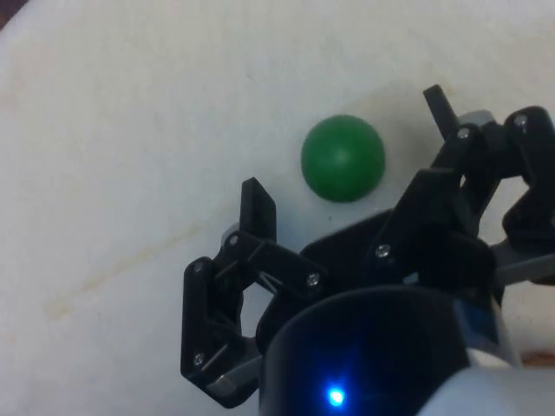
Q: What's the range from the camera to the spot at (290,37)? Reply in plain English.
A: 10.5 inches or so.
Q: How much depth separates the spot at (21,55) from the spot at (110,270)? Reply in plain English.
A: Roughly 1.9 inches farther from the camera.
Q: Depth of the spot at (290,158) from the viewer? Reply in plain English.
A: 11.5 inches from the camera.
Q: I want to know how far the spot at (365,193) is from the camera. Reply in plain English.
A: Roughly 10.3 inches from the viewpoint.
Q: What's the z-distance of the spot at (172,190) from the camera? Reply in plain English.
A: Depth: 12.3 inches.
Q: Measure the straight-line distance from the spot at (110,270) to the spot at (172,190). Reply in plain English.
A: ~2.9 inches
